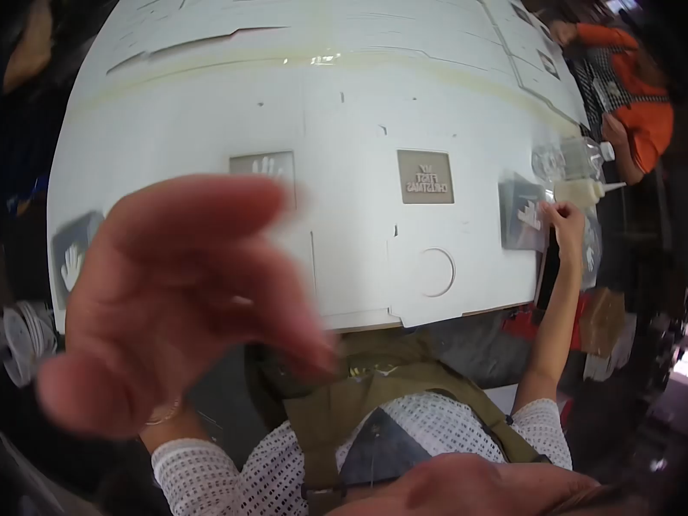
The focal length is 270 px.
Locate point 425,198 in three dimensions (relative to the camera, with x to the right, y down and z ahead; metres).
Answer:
(0.115, -0.084, 0.354)

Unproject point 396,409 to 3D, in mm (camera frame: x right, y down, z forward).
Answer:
(62, 175, 267)

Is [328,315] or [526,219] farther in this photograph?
[526,219]

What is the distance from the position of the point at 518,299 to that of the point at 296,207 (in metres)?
0.40

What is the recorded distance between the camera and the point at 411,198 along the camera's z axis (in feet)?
1.14

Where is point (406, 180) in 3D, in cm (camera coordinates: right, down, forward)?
(8.6, -10.7, 34.6)

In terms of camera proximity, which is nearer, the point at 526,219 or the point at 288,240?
the point at 288,240

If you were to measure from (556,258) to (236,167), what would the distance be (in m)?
0.54

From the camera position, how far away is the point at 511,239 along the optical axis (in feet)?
1.25

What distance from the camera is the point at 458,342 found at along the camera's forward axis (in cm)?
123.8

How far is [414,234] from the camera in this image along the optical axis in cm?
35.4

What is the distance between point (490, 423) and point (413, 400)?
0.10m

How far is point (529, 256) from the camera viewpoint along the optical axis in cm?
40.8

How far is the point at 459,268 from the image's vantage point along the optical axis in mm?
371

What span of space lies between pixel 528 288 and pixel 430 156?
302 mm

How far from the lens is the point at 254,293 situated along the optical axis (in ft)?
0.26

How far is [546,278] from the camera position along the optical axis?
388 mm

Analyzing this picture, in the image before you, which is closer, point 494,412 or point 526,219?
point 494,412

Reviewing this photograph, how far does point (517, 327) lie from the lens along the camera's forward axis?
3.996 ft

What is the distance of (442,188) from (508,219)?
0.13 metres

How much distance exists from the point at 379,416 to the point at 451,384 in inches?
4.83
